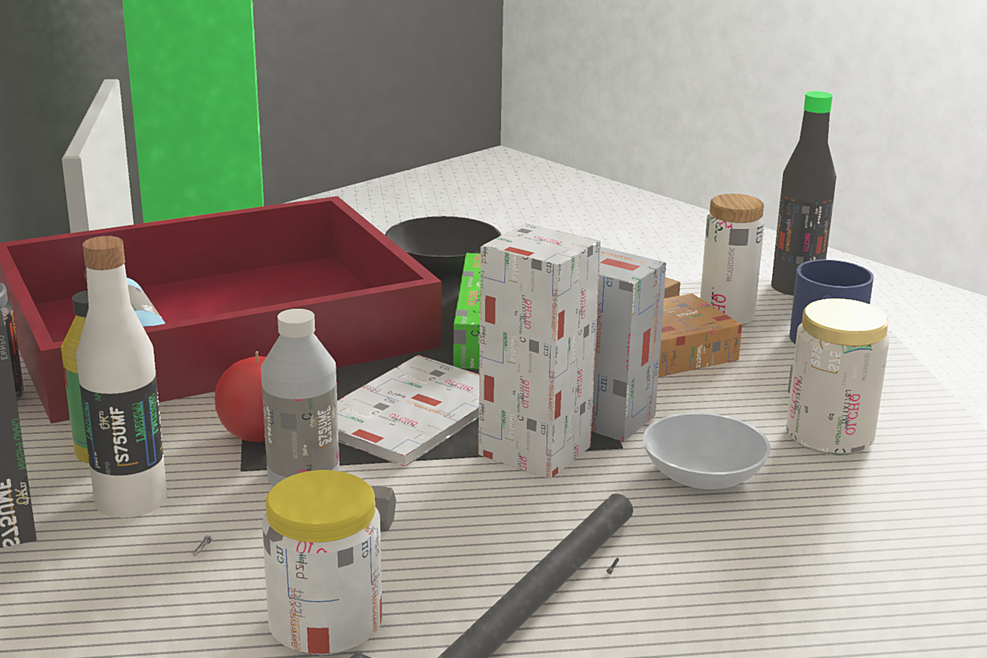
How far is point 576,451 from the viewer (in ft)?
3.992

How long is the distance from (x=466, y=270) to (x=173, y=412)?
1.220 feet

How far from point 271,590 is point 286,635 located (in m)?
0.034

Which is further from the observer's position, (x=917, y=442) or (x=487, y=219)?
(x=487, y=219)

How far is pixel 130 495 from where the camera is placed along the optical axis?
3.659 ft

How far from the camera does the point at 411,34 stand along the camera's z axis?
4.600 metres

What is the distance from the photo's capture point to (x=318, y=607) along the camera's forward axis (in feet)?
3.080

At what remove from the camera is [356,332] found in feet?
4.519

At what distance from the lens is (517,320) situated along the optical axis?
1.147m

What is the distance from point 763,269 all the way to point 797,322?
2.574 meters

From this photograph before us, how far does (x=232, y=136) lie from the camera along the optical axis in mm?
3623

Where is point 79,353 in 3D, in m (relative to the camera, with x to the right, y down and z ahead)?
(-0.328, 0.019, 1.076)

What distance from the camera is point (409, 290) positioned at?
54.59 inches

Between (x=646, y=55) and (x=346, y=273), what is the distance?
3.037 meters

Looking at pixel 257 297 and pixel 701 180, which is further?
pixel 701 180

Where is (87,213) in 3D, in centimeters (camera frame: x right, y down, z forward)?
(-73.2, -20.8, 245.2)

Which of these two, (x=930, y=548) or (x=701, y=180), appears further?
(x=701, y=180)
